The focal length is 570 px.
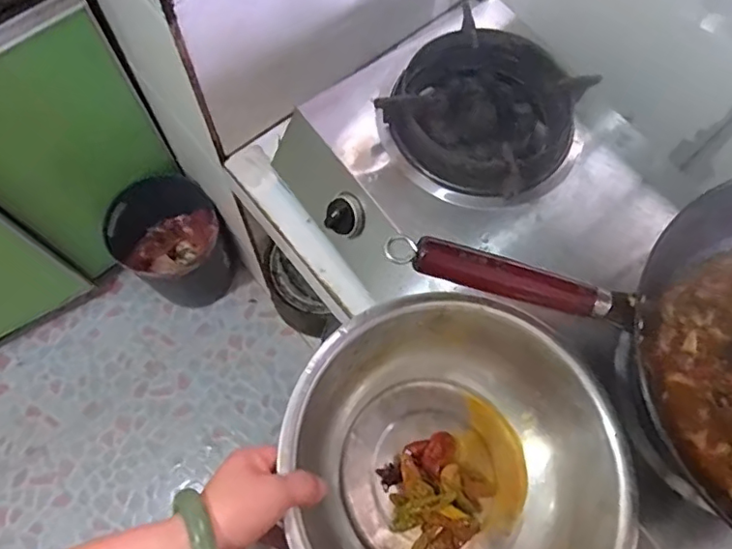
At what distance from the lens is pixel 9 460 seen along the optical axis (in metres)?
1.190

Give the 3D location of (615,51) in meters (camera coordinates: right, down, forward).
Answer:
(0.357, -0.319, 0.815)

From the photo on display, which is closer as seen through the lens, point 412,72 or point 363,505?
point 363,505

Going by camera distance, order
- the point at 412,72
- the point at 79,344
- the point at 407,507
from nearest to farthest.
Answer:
the point at 407,507, the point at 412,72, the point at 79,344

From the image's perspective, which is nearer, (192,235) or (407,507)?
(407,507)

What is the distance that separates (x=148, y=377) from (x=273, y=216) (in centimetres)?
67.5

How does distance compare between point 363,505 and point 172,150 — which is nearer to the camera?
point 363,505

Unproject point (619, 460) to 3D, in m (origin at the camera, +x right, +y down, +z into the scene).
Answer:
(0.211, 0.155, 0.474)

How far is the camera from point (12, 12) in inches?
29.79

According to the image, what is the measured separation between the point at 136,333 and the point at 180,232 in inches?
10.21

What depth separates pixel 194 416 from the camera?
1271 mm

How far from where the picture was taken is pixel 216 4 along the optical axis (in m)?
0.606

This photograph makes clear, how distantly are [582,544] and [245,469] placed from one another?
0.295 m

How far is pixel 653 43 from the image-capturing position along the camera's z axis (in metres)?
0.759

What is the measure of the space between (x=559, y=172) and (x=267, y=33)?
15.51 inches

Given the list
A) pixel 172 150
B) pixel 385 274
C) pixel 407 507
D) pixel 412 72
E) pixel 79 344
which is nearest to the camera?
pixel 407 507

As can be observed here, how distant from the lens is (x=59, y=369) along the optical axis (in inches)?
49.77

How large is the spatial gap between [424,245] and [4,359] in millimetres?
1161

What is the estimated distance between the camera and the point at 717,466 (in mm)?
491

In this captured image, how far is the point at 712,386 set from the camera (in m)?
0.518

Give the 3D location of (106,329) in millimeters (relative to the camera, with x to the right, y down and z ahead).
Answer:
(-588, 124, 1291)

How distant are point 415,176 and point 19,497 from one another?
1.075m

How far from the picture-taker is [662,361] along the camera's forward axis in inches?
20.67
